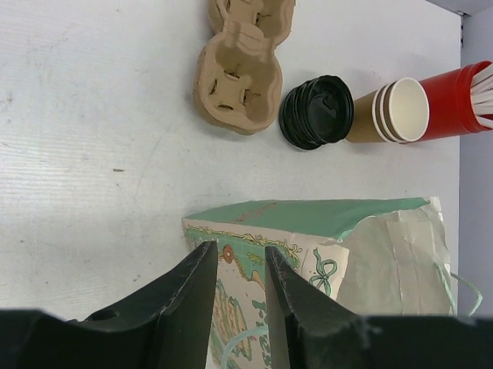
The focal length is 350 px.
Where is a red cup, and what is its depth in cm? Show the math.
Pixel: (448, 89)
Edge pixels: (455, 70), (455, 135)
Size in pixels = 135 - 70 = 65 px
Real size: about 9.8 cm
Distance = focal length * real size / size in pixels = 350 * 9.8 / 65 = 52.8 cm
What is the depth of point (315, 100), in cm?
47.0
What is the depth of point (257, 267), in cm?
29.2
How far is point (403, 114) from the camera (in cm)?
47.5
